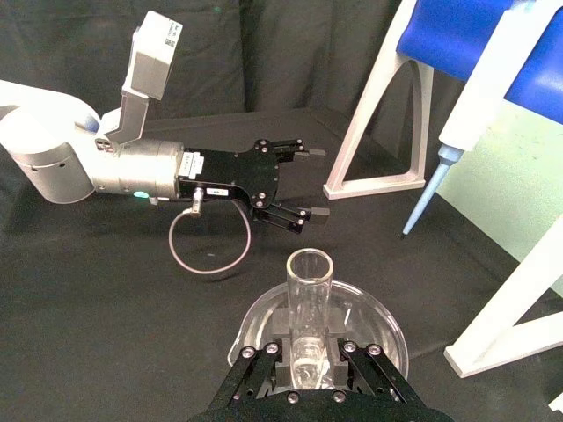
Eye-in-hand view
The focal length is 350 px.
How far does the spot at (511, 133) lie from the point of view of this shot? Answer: 699 millimeters
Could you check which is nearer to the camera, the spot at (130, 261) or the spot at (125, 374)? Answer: The spot at (125, 374)
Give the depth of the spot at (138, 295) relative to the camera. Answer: 359 millimeters
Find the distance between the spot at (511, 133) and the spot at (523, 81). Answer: 522 millimeters
